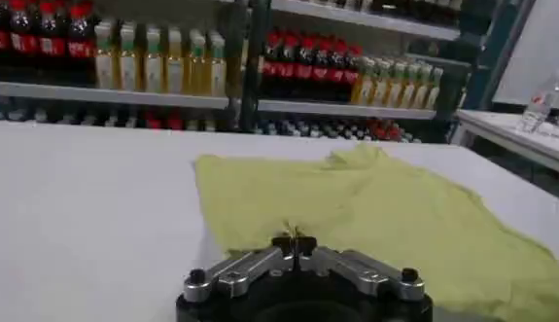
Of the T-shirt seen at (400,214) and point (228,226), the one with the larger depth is the T-shirt seen at (400,214).
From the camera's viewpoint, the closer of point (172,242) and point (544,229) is point (172,242).
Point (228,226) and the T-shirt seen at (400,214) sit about 28 cm from each other.
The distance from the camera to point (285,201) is 49 cm.
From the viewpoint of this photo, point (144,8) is 121 cm away.
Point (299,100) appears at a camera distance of 127 cm.
